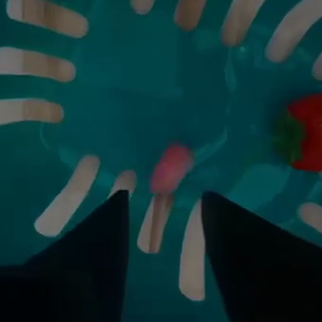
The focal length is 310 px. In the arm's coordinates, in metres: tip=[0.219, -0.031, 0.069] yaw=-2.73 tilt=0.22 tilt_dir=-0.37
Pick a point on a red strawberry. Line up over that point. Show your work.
Red strawberry: at (321, 131)
Spot straight below the gripper: (176, 161)
Offset right in the picture ≈ 0.076 m
Offset up in the picture ≈ 0.021 m
Picture right, in the arm's axes = (cos(yaw), sin(yaw)) = (cos(-2.73), sin(-2.73)) = (-0.916, -0.400)
Picture up, in the arm's axes = (-sin(yaw), cos(yaw)) = (0.400, -0.916)
Move = offset right · picture right + offset up · picture up = 0.076 · (-0.916, -0.400) + 0.021 · (0.400, -0.916) = (-0.061, -0.050) m
New position = tip + move = (0.219, -0.031) + (-0.061, -0.050) = (0.158, -0.081) m
Distance to move = √((-0.061)² + (-0.050)²) = 0.079 m
Lined up already (within 0.02 m)? 0.079 ≥ 0.02, so no
